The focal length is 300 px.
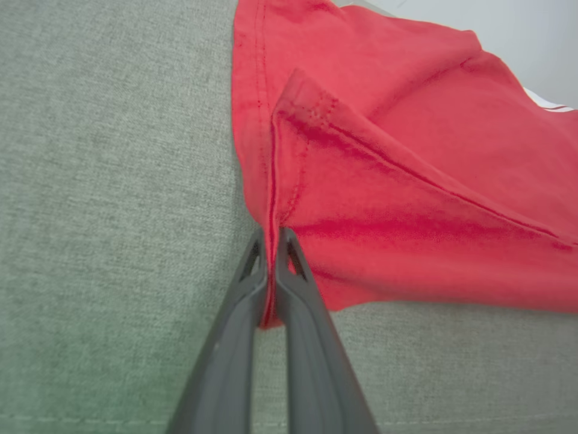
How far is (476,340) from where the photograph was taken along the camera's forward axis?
0.143 metres

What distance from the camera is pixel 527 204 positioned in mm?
189

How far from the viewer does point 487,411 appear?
0.437 ft

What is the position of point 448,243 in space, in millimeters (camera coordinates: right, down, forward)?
(80, 13, 154)

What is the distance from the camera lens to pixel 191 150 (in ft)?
0.372

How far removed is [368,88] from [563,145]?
17.7cm

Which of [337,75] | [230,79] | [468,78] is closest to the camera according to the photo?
[230,79]

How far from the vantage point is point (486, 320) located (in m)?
0.150

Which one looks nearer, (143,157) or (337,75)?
(143,157)

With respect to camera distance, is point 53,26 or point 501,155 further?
point 501,155

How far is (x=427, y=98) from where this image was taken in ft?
0.637

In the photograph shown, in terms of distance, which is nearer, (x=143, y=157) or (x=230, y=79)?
(x=143, y=157)

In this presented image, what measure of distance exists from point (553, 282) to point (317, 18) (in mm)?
207

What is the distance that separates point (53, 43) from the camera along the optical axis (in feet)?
0.351

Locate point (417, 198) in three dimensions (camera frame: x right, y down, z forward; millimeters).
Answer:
(61, -9, 145)

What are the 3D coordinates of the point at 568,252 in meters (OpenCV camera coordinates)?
(0.170, 0.022, 0.186)

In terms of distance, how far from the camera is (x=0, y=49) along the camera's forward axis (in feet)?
0.317

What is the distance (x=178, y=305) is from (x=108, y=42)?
0.116 m

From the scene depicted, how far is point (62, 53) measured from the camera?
0.107m

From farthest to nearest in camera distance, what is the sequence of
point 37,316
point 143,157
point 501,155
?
point 501,155, point 143,157, point 37,316

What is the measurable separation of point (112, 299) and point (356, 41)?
0.643ft

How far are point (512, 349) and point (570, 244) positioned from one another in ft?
0.287

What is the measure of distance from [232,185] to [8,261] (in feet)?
0.245
